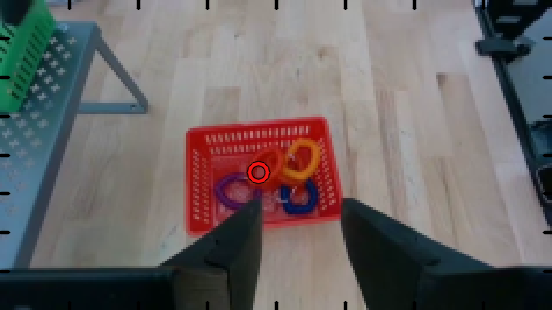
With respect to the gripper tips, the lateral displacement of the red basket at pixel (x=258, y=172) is 3.4 centimetres left.
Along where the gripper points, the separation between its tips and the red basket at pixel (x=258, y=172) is 20.6 centimetres.
